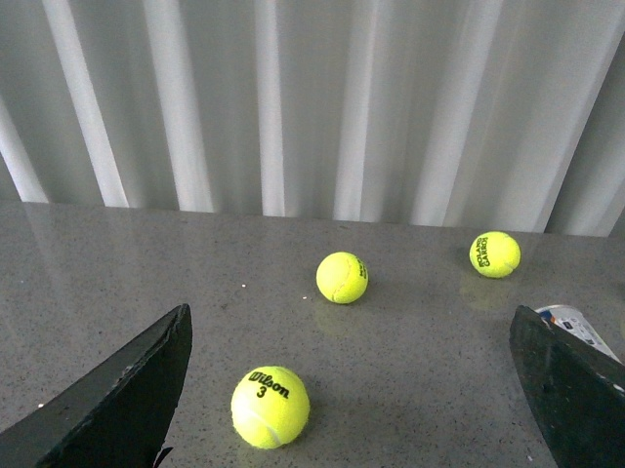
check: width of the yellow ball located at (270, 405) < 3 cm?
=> no
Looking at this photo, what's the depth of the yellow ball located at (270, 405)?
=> Around 12.7 in.
